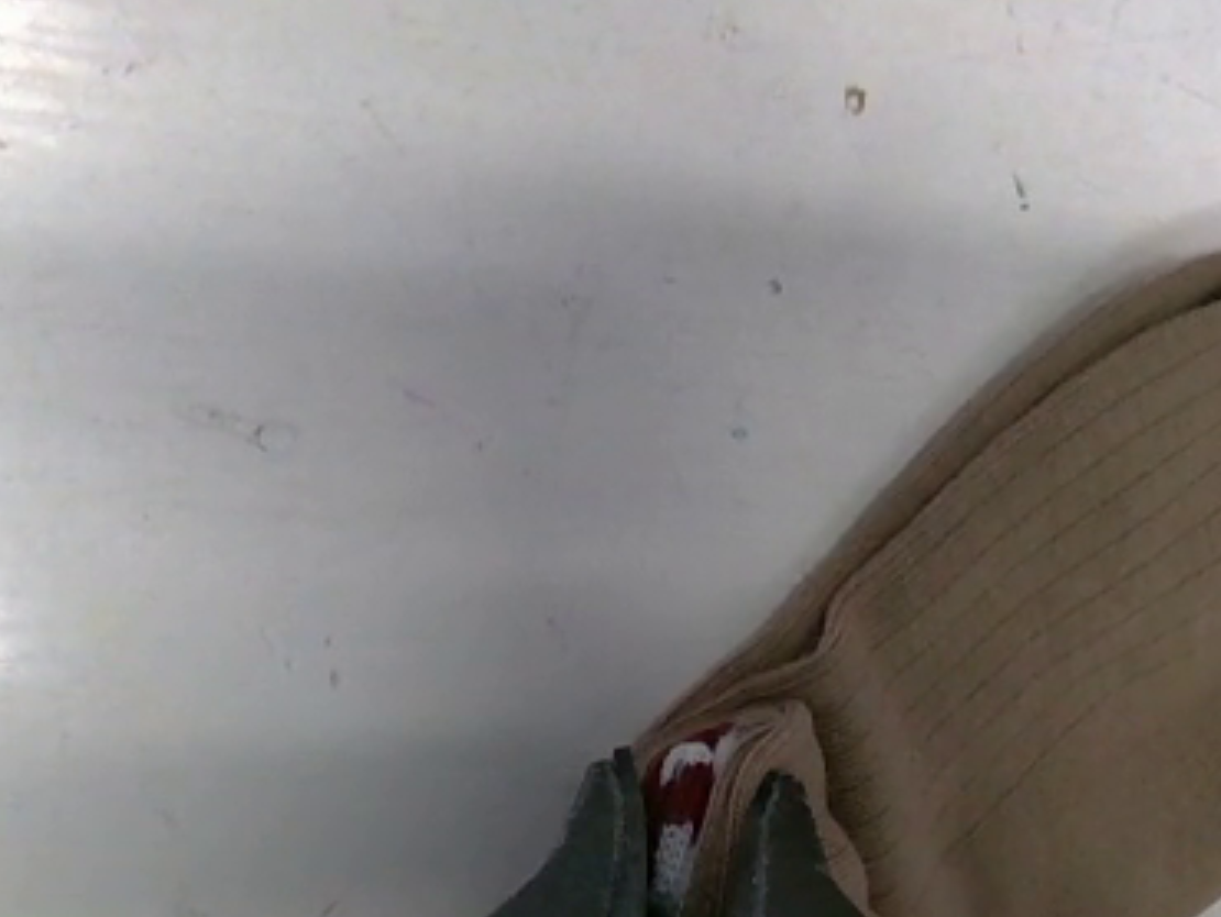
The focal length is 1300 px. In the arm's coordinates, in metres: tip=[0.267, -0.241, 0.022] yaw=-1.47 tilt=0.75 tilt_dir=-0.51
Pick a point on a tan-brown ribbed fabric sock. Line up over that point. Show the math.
Tan-brown ribbed fabric sock: pixel (1163, 595)
Spot straight below the gripper: (667, 757)
Gap right in the picture ≈ 0.072 m
Gap up in the picture ≈ 0.015 m
Picture right, in the arm's axes = (cos(yaw), sin(yaw)) = (cos(-1.47), sin(-1.47)) = (0.101, -0.995)
Picture up, in the arm's axes = (-sin(yaw), cos(yaw)) = (0.995, 0.101)
Move = gap right × picture right + gap up × picture up = 0.072 × (0.101, -0.995) + 0.015 × (0.995, 0.101) = (0.022, -0.070) m
Goal = tip + move = (0.267, -0.241) + (0.022, -0.070) = (0.289, -0.311) m
Length of the move = √(0.022² + (-0.070)²) = 0.073 m
Lined up before moving (within 0.02 m)? 0.073 ≥ 0.02, so no
